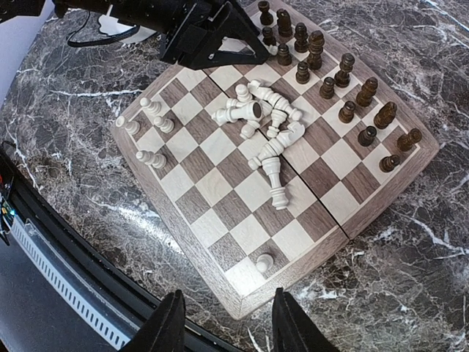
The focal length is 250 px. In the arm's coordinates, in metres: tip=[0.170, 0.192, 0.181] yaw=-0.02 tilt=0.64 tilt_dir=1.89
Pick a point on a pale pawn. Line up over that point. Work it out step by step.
Pale pawn: pixel (152, 159)
Spot straight below the gripper: (265, 252)
Gap right in the image: about -0.114 m
Gap up in the image: about 0.094 m
Image right, in the arm's axes = (cos(yaw), sin(yaw)) = (cos(-0.02), sin(-0.02)) = (1.000, -0.020)
Image up, in the arm's axes = (-sin(yaw), cos(yaw)) = (0.020, 1.000)
Move = gap right * image right + gap up * image up = -0.114 * (1.000, -0.020) + 0.094 * (0.020, 1.000) = (-0.112, 0.096) m
Target = tip + move = (0.170, 0.192) + (-0.112, 0.096) = (0.058, 0.288) m
Distance to move = sqrt((-0.112)^2 + 0.096^2) = 0.148 m
Lined up to begin with (within 0.02 m)? 0.148 >= 0.02, so no
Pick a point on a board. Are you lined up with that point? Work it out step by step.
Board: pixel (212, 202)
Spot straight below the gripper: (265, 252)
Gap right in the image: about -0.054 m
Gap up in the image: about 0.051 m
Image right, in the arm's axes = (cos(yaw), sin(yaw)) = (cos(-0.02), sin(-0.02)) = (1.000, -0.020)
Image up, in the arm's axes = (-sin(yaw), cos(yaw)) = (0.020, 1.000)
Move = gap right * image right + gap up * image up = -0.054 * (1.000, -0.020) + 0.051 * (0.020, 1.000) = (-0.053, 0.052) m
Target = tip + move = (0.170, 0.192) + (-0.053, 0.052) = (0.117, 0.244) m
Distance to move = sqrt((-0.053)^2 + 0.052^2) = 0.074 m
Lined up (within 0.02 m)? 0.074 >= 0.02, so no
